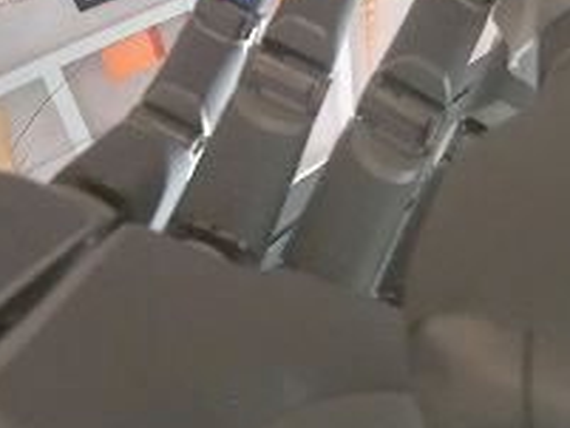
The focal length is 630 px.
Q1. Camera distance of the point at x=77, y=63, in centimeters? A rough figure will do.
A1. 68cm.

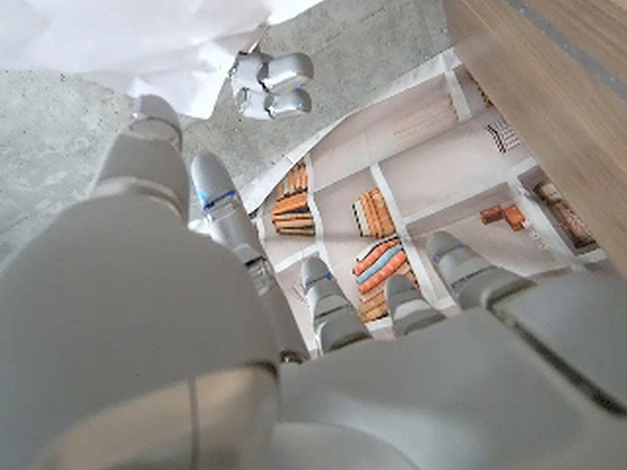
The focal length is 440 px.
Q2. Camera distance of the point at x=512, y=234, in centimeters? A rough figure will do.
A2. 72cm.

